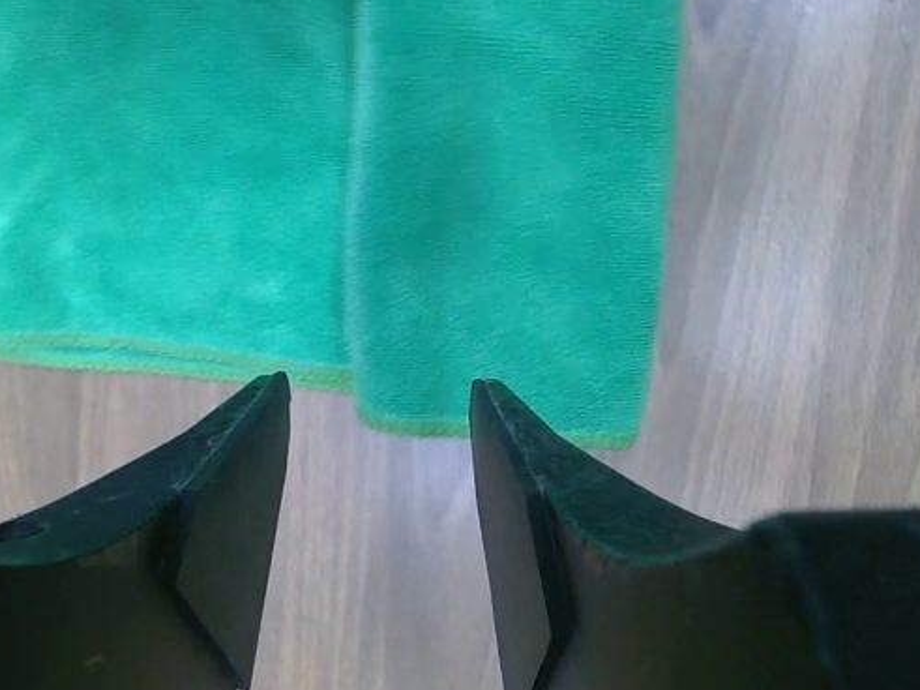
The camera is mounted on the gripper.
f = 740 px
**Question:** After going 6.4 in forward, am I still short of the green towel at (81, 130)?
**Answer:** Nope.

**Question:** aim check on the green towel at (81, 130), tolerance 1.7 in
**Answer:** Nope.

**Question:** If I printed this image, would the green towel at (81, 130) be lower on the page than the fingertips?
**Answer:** Nope.

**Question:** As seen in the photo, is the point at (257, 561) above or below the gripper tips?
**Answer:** Below.

